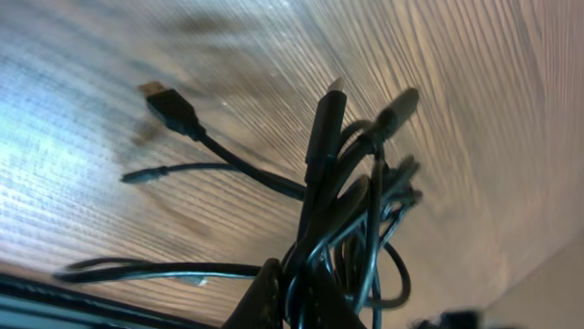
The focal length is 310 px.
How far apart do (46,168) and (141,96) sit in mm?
79

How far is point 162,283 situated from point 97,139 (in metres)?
0.162

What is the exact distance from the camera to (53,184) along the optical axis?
0.705 feet

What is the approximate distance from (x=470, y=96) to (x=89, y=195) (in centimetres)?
36.5

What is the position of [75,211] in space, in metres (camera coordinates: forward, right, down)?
(0.231, -0.159, 0.034)

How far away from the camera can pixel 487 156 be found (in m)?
0.405

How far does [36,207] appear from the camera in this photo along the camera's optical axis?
0.219m

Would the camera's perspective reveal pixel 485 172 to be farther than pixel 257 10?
Yes

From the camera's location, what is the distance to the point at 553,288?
736mm

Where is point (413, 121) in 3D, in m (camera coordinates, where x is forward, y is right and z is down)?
(0.316, 0.124, -0.044)

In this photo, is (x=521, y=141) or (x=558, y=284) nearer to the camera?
(x=521, y=141)

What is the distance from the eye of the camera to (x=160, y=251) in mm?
282

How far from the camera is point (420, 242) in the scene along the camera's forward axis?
1.514 feet

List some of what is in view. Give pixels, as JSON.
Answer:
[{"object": "cables", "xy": [348, 199]}]

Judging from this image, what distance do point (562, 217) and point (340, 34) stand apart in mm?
711

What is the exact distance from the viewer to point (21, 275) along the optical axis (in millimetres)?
242

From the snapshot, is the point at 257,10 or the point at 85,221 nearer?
the point at 257,10

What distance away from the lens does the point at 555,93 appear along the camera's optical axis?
15.27 inches
